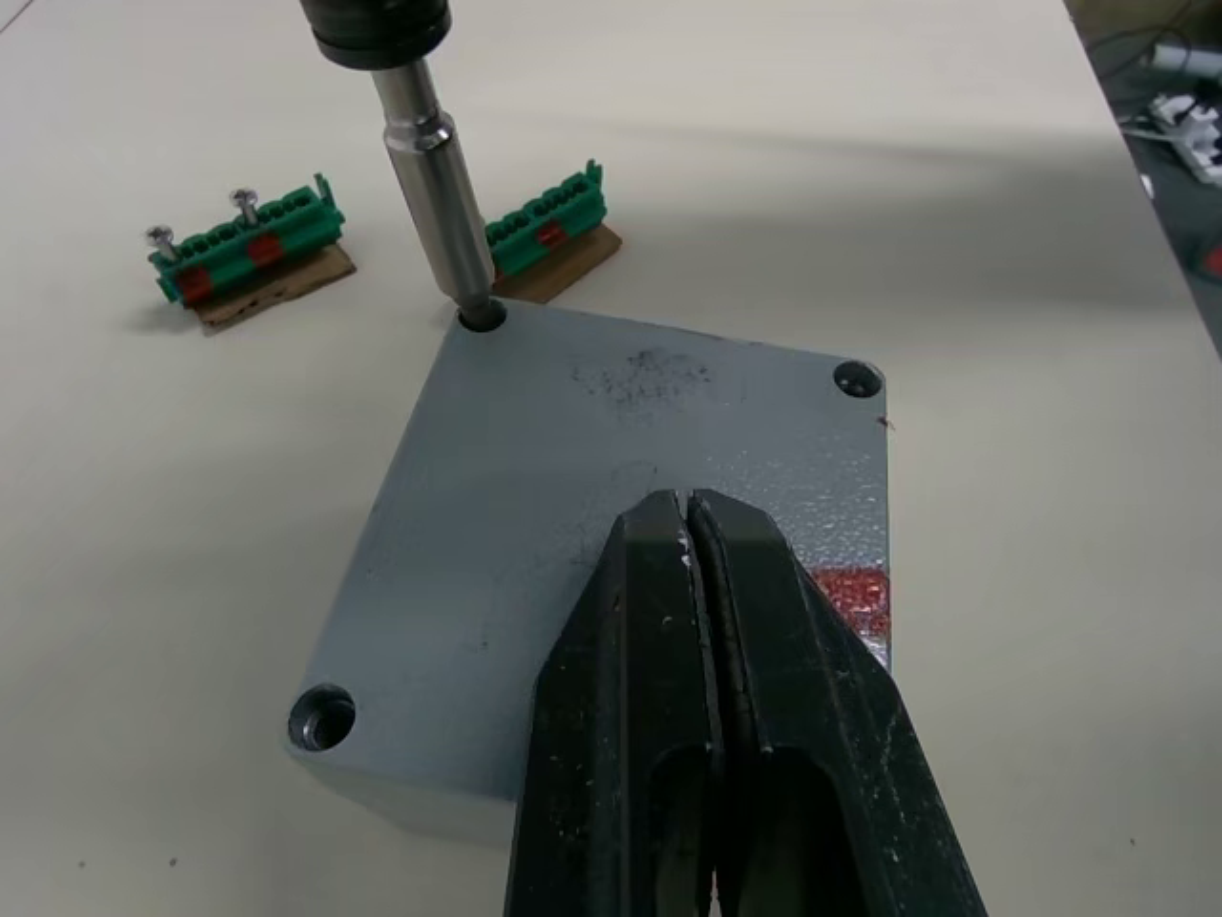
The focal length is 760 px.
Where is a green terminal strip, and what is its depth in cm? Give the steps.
Pixel: (569, 209)
Endpoints: (536, 199), (562, 241)
Size in the image = sqrt((562 - 536)^2 + (241 - 199)^2) = 49 px
True size ≈ 1.3 cm
Distance = focal length * true size / size in the image = 760 * 1.3 / 49 = 20.2 cm
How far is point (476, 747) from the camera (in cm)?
8.5
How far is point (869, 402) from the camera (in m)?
0.116
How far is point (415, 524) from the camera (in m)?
0.102
